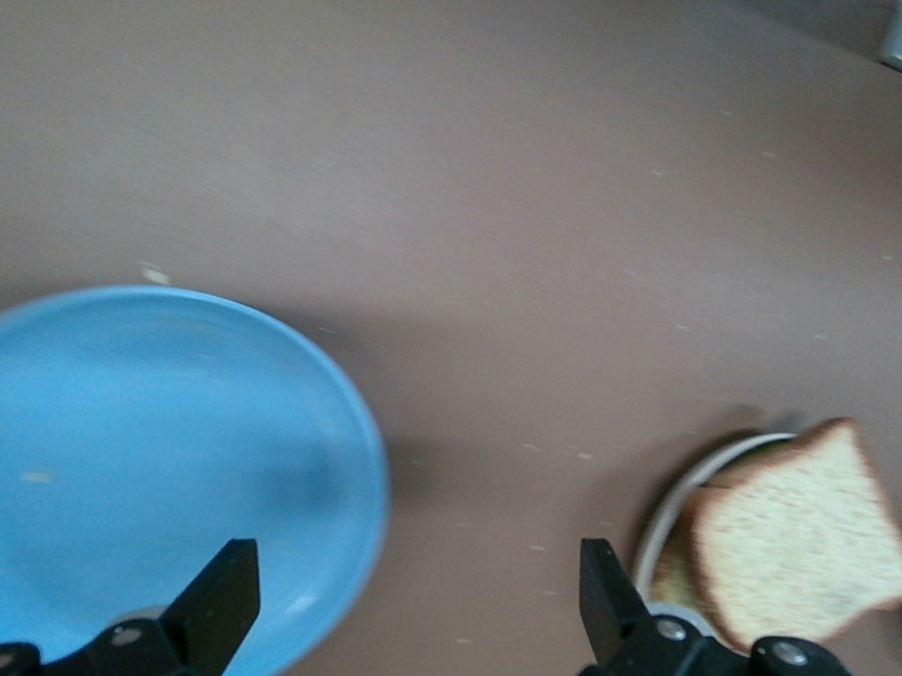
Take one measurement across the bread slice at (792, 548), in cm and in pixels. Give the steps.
Physical size ≈ 12.0 cm
Edge pixels: (757, 461), (828, 635)
Size in pixels = √((828 - 757)² + (635 - 461)²) = 188 px
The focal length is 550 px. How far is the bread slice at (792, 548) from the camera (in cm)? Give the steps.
Distance from the camera = focal length · physical size / size in pixels = 550 · 12.0 / 188 = 35.1 cm
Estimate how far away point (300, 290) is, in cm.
27.0
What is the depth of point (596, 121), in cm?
30.8
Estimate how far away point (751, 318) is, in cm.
36.7
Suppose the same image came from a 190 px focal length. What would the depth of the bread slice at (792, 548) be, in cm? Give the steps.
Distance from the camera = focal length · physical size / size in pixels = 190 · 12.0 / 188 = 12.1 cm
